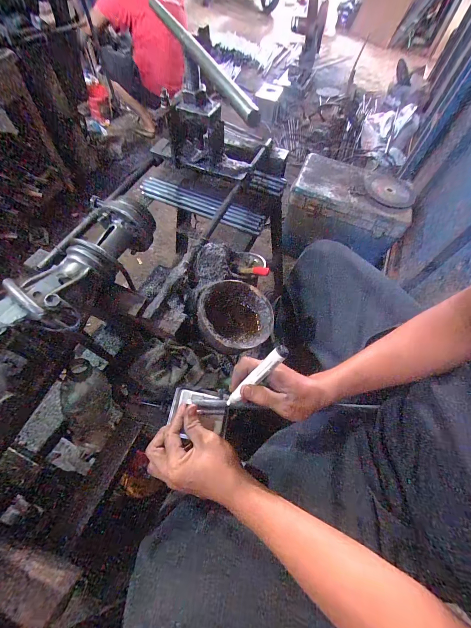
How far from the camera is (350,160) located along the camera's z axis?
1746 millimetres

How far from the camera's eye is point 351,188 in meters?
1.104

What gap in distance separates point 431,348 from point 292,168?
1852 millimetres

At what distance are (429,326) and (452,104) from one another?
56.01 inches

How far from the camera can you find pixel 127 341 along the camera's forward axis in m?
0.416

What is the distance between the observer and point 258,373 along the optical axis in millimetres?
330

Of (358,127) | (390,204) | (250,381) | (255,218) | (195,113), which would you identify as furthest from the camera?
(358,127)

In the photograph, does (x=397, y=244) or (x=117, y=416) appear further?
(x=397, y=244)

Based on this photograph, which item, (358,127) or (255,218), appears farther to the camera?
(358,127)

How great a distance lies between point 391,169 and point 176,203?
4.938ft

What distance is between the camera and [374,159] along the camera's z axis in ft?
5.349

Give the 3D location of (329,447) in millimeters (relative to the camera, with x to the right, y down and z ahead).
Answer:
(139, 197, 387)

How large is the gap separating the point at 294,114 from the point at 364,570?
2.564 meters

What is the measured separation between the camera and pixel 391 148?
1.721m

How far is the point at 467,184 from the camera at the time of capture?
99.6cm

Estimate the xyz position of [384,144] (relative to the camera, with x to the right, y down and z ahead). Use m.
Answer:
(0.990, -1.125, 1.740)

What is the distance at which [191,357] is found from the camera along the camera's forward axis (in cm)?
41.2

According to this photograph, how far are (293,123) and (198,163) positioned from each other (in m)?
1.922

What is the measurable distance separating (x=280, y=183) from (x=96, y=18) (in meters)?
1.699

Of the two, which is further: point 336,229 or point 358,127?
point 358,127

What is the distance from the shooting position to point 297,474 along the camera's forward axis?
37.8cm

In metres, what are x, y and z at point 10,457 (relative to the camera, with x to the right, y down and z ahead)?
(-0.327, 0.209, 0.381)

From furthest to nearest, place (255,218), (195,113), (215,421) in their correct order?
1. (255,218)
2. (195,113)
3. (215,421)
